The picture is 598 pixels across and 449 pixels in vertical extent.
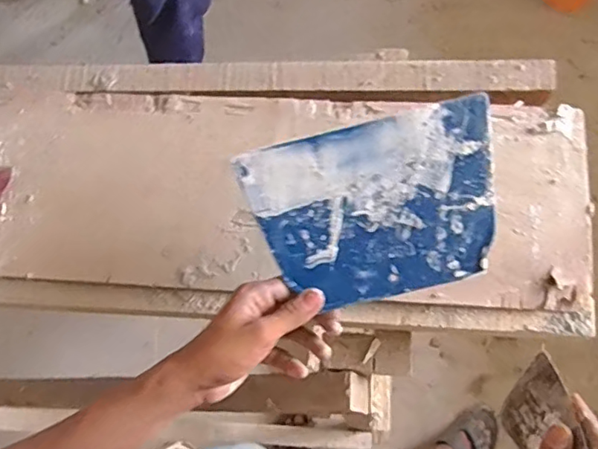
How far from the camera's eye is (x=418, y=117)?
0.468 m

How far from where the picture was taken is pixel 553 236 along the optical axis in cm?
52.2

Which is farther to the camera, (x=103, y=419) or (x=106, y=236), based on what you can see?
(x=106, y=236)

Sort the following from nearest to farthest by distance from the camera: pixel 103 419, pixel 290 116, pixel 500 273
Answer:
pixel 103 419, pixel 500 273, pixel 290 116

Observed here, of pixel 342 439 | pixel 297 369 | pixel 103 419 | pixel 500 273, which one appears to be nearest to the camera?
pixel 103 419

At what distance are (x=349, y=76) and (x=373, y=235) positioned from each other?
0.696 ft

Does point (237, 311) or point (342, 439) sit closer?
point (237, 311)

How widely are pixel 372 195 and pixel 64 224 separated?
0.317 meters

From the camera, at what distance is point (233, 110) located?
58.3cm

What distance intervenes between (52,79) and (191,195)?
23.2 centimetres

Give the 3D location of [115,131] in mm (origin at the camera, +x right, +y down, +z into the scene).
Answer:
(-193, -98, 585)

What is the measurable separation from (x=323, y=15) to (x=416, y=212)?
5.181 feet

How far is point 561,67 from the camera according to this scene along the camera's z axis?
5.267 ft

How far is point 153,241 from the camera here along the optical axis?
553 mm

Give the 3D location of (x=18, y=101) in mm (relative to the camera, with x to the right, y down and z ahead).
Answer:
(-303, -133, 602)

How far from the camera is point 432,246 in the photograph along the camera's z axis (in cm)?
45.9

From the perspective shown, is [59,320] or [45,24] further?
[45,24]

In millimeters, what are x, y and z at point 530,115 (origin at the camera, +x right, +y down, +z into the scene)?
(230, -108, 552)

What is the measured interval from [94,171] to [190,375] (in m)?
0.268

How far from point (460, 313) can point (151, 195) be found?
324 millimetres

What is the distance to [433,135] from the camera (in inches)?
18.41

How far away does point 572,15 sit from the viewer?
5.549ft

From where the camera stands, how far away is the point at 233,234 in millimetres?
549
